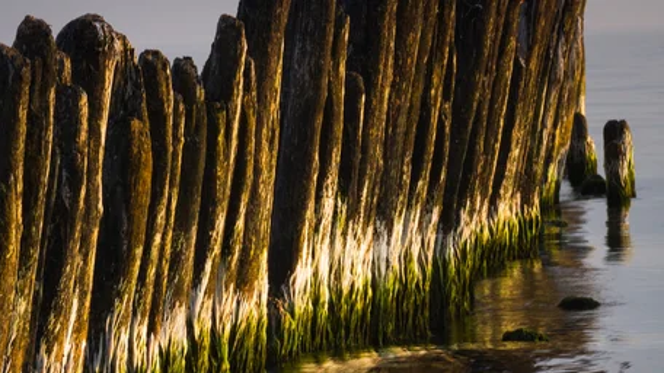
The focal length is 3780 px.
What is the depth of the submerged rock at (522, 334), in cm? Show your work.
Edges: (502, 335), (546, 336)
Actual span ≈ 29.6 cm
Apparent span = √((546 − 502)² + (336 − 335)²) = 44 px
Distance = focal length × actual span / apparent span = 3780 × 29.6 / 44 = 2542.9 cm
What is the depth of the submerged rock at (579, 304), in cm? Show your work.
Edges: (558, 303), (600, 303)
Actual span ≈ 32.4 cm
Apparent span = 600 − 558 = 42 px
Distance = focal length × actual span / apparent span = 3780 × 32.4 / 42 = 2916.0 cm
